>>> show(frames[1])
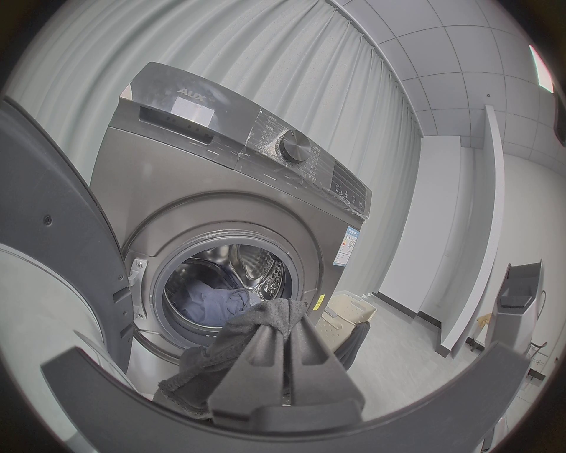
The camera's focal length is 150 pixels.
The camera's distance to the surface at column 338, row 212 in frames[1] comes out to 0.354 m.
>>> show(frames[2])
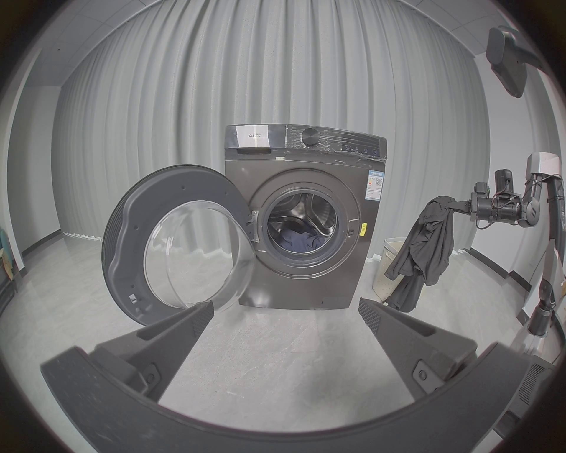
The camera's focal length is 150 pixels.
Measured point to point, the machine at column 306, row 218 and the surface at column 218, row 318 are 0.724 m apart.
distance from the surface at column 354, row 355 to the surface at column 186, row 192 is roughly 0.858 m
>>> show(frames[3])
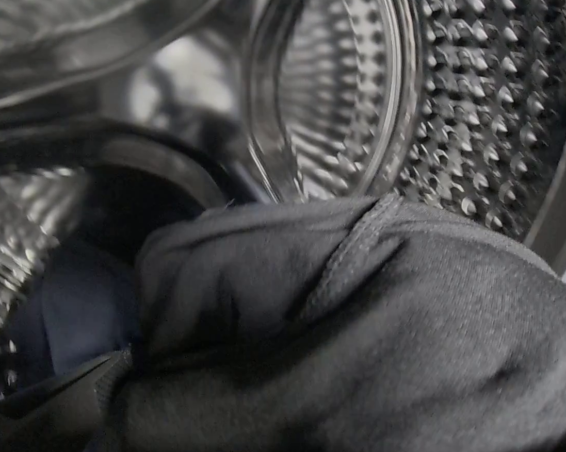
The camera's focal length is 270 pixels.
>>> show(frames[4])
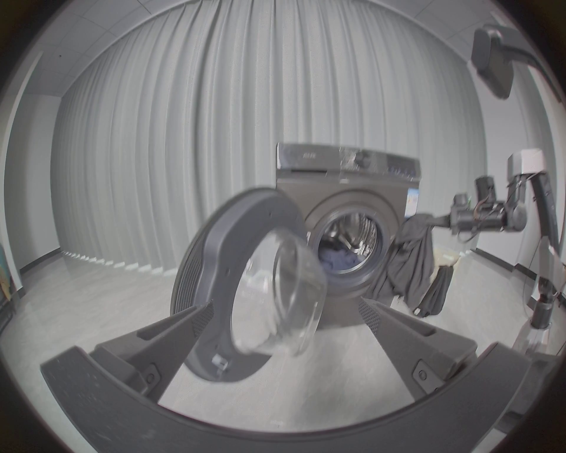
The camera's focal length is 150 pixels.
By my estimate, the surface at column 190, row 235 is 1.038 m from the camera.
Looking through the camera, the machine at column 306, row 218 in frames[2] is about 0.886 m away.
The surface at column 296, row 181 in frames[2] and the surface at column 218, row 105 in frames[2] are 0.854 m apart.
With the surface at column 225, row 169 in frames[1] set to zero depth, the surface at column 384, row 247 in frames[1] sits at 1.572 m.
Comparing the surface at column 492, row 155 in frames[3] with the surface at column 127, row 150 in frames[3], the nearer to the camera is the surface at column 127, row 150 in frames[3].
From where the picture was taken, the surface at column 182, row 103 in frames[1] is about 0.156 m away.
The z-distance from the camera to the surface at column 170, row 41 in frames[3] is 0.147 m.
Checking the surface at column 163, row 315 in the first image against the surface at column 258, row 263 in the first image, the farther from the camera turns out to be the surface at column 258, row 263 in the first image.
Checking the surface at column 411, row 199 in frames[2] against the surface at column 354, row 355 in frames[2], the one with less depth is the surface at column 354, row 355 in frames[2].
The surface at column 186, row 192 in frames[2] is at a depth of 0.304 m.
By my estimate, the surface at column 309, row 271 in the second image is 0.664 m from the camera.
